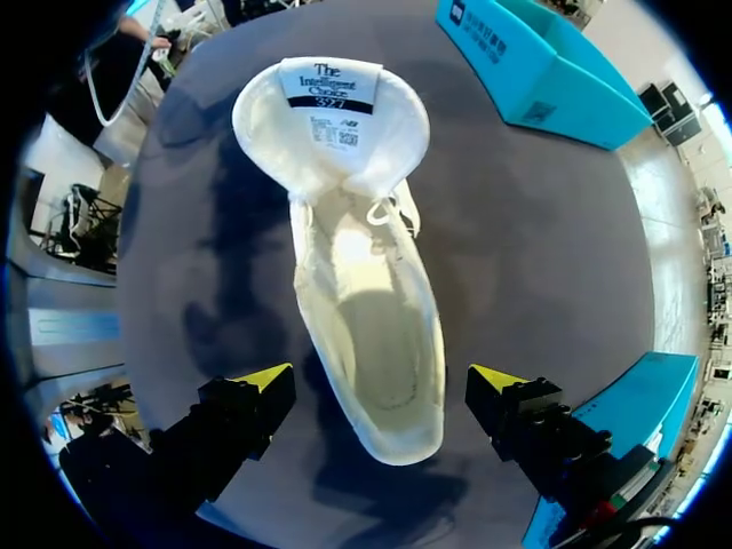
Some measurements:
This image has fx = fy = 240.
What's the depth of the spot at pixel x=536, y=177 in this frame? Reply in plain English.
Answer:
Maybe 242 mm.
From the camera, how far is the spot at pixel x=479, y=85? Reply in plain English.
Answer:
Depth: 253 mm.
Which is at a greater distance from the camera, the spot at pixel x=254, y=109 or the spot at pixel x=490, y=309? Reply in plain English.
Answer:
The spot at pixel x=490, y=309 is farther.
Distance of the spot at pixel x=475, y=187 from the lens? Reply in plain English.
Answer:
The camera is 237 mm from the spot at pixel x=475, y=187.
how far is it the spot at pixel x=413, y=207 to the spot at pixel x=569, y=157
Reply in plain English.
Answer:
283 mm or so.
What depth would a depth sensor at the camera report for the spot at pixel x=413, y=207? Reply in plain English.
Answer:
It's roughly 223 mm from the lens.
the spot at pixel x=569, y=157 further than 610 mm from cam
Reply YES or NO.
Answer:
NO
